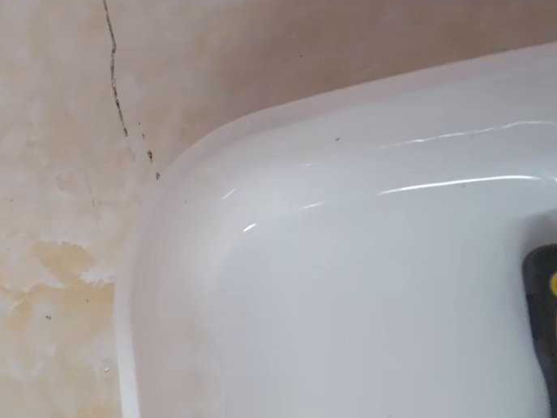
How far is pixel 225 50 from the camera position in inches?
9.06

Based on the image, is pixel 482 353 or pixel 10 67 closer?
pixel 482 353

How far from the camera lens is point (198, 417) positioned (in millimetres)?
206

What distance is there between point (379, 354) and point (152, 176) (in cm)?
10.5

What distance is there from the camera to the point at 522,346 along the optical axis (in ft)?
0.68

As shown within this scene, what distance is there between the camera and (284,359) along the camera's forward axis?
8.15 inches

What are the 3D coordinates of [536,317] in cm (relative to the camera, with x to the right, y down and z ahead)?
(7.4, 3.3, 20.0)

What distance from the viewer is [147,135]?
0.23 m

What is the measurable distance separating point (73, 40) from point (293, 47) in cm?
9.3

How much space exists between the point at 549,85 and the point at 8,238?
0.19 metres

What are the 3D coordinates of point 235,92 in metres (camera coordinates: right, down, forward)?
(-0.019, -0.042, 0.227)

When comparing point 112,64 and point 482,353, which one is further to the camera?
point 112,64

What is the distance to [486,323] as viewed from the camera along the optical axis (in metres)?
0.21

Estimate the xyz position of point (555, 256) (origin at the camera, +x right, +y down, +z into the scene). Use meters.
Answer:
(0.077, 0.015, 0.200)

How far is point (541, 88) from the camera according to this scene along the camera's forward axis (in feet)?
0.52

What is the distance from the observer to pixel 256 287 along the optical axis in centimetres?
21.2

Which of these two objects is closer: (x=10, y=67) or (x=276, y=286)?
(x=276, y=286)

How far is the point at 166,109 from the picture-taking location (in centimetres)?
22.8

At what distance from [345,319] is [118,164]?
0.344 feet

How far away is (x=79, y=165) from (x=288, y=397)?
12.2cm

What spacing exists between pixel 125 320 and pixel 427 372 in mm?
108
